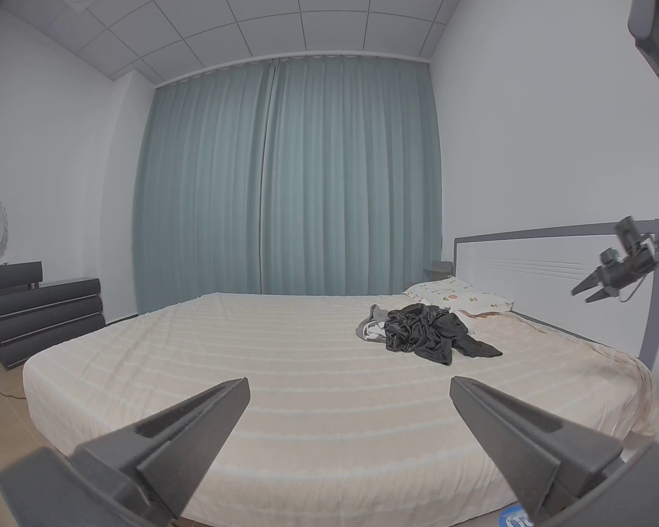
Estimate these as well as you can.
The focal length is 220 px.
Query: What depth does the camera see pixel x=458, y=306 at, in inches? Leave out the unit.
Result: 39.1
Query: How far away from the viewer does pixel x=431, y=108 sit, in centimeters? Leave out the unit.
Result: 185.7
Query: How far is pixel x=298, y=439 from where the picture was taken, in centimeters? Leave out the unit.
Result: 32.3
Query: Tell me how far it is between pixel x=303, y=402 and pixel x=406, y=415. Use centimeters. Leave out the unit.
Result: 22.6
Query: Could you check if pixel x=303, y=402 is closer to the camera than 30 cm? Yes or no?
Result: no
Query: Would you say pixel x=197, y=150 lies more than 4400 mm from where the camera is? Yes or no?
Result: no
